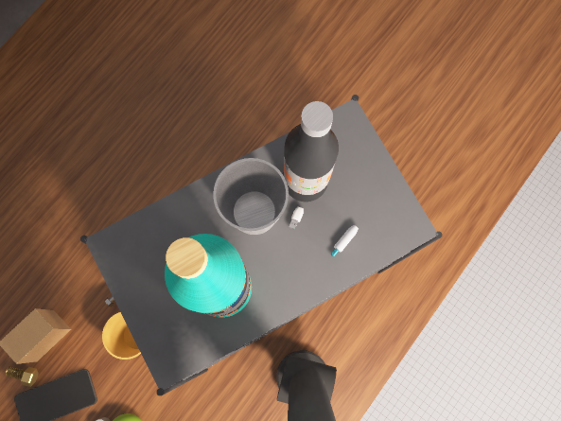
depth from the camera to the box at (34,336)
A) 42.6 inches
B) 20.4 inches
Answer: A) 42.6 inches
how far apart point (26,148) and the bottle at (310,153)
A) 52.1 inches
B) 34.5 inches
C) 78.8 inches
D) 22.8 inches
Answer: B) 34.5 inches
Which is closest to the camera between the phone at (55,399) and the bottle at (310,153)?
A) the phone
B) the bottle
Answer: B) the bottle
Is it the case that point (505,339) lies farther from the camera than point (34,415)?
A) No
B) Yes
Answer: B) Yes
